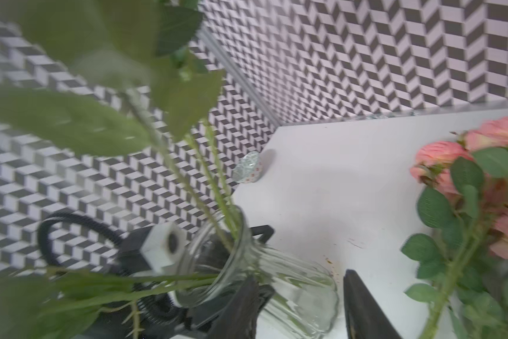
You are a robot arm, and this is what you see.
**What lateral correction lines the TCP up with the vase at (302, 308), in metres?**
Something like 0.022 meters right.

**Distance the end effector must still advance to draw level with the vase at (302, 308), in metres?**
Estimated 0.082 meters.

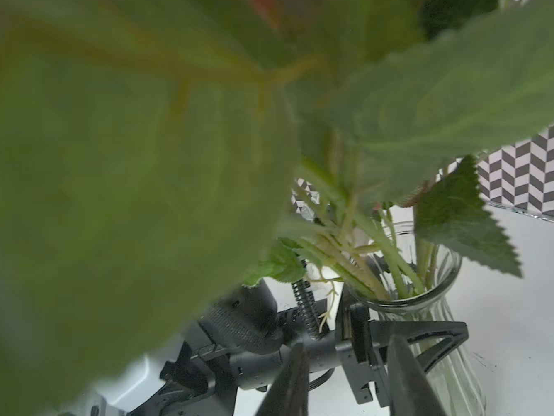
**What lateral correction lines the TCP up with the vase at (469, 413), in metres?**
Something like 0.161 meters right.

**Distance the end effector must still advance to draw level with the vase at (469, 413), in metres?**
Estimated 0.112 meters.

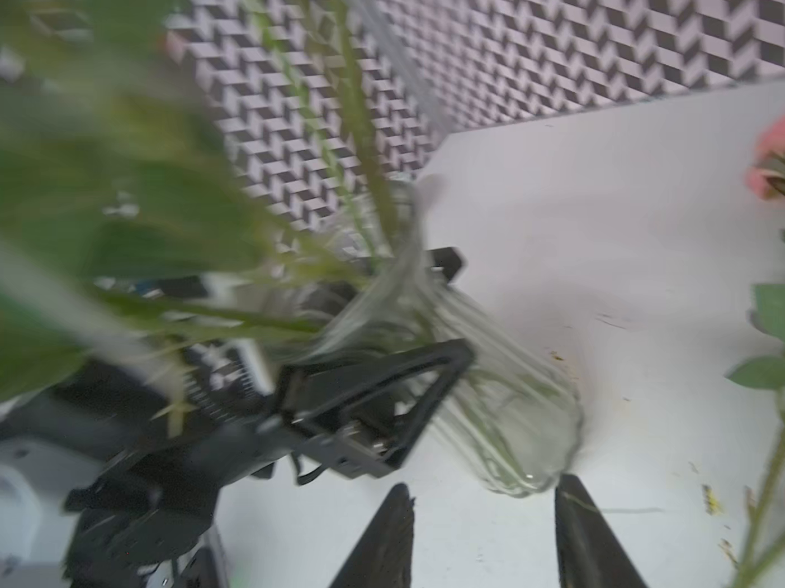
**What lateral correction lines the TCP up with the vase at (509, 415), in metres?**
Something like 0.033 meters right.

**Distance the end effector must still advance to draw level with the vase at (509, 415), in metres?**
Estimated 0.103 meters.

